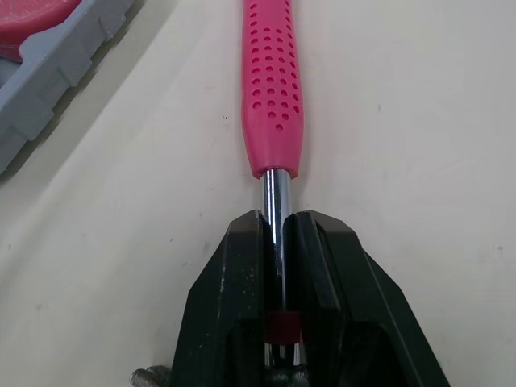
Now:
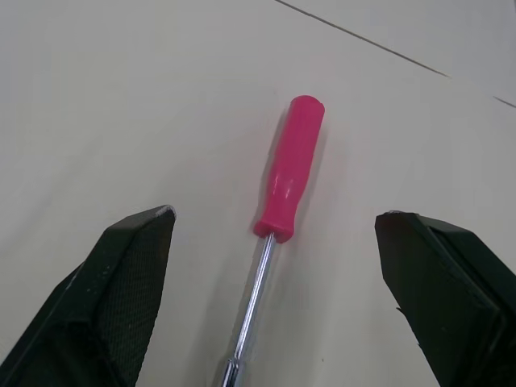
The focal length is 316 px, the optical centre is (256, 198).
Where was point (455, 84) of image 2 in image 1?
out of view
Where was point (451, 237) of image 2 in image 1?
on the gripper
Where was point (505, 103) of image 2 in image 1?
out of view
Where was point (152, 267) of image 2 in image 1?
on the gripper
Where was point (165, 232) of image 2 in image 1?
on the gripper
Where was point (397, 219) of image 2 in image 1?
on the gripper
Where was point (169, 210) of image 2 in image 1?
on the gripper
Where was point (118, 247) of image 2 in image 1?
on the gripper
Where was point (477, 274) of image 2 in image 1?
on the gripper
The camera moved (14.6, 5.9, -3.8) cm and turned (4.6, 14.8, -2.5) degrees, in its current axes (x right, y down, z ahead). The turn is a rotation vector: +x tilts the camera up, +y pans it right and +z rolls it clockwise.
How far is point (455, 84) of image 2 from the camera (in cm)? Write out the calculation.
Same point in image 1: out of view, so can't triangulate
Depth by eye ≈ 24.9 cm
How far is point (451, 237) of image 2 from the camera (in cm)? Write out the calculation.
Same point in image 1: it moves with the camera, so can't triangulate
Depth by eye ≈ 7.0 cm
